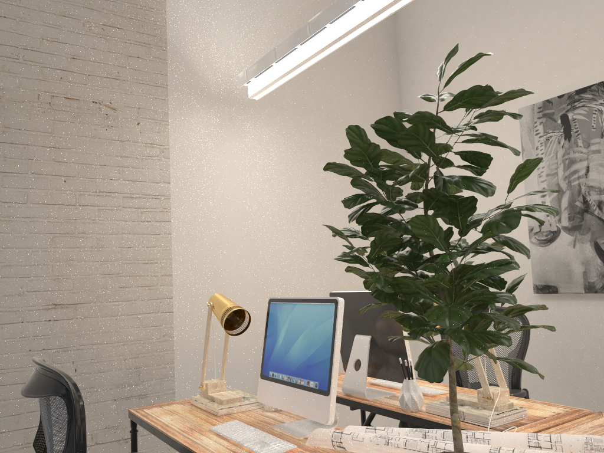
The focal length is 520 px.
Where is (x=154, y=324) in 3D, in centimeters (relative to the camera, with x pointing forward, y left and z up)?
(301, 85, -52)

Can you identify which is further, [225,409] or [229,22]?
[229,22]

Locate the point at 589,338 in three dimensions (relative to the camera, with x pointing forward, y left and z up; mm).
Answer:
(3020, -1660, -599)

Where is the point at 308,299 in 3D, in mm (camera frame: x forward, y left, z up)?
(1928, -23, -241)

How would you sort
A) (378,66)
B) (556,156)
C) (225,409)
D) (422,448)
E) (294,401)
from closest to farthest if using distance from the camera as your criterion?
1. (422,448)
2. (294,401)
3. (225,409)
4. (556,156)
5. (378,66)

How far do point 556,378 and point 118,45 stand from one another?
10.8 ft

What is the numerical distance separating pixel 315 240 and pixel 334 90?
1.16 metres

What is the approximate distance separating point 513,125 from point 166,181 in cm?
227

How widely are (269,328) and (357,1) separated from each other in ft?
4.64

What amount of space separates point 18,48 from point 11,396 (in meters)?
1.79

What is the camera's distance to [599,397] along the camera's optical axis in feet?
9.75

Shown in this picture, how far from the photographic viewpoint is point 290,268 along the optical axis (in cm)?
356

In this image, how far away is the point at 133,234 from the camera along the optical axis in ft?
9.82

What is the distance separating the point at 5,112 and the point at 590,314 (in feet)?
11.1

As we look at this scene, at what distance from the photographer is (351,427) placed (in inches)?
67.0

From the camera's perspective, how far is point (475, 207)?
1053 mm

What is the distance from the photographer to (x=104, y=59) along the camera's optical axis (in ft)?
9.84

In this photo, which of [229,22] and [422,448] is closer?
[422,448]

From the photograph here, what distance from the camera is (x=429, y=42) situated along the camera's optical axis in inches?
160

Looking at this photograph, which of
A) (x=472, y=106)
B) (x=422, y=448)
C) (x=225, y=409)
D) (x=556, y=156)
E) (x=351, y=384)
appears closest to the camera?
(x=472, y=106)

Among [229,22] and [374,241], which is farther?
[229,22]

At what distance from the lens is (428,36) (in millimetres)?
4070

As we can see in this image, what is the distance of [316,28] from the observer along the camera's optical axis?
244 centimetres
